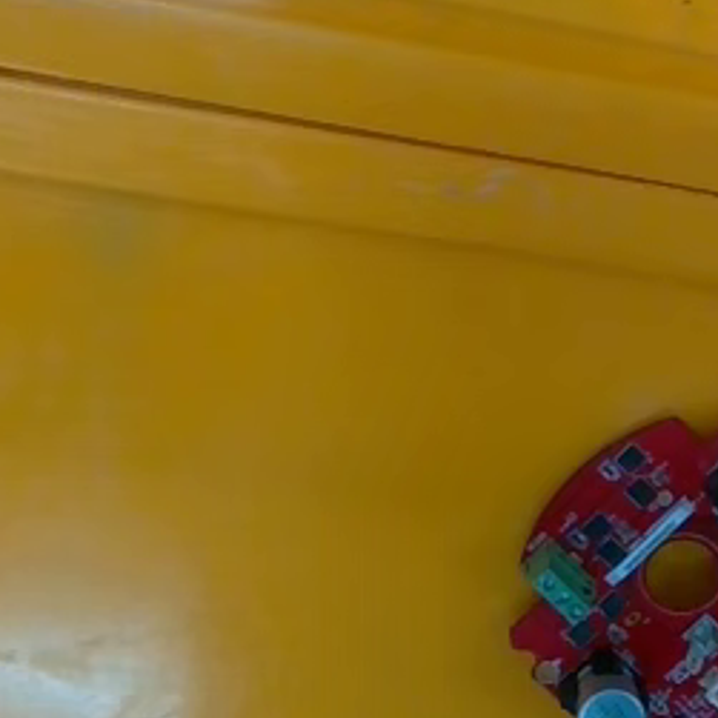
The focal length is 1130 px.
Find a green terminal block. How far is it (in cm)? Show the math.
Location: (567, 587)
Edges: (532, 551), (591, 610)
Size in the image = sqrt((591 - 532)^2 + (610 - 551)^2) = 83 px
Actual size ≈ 1.9 cm
Distance = focal length * actual size / size in the image = 1130 * 1.9 / 83 = 25.9 cm
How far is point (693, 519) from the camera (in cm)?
27.3
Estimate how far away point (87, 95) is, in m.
0.176
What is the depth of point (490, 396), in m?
0.266
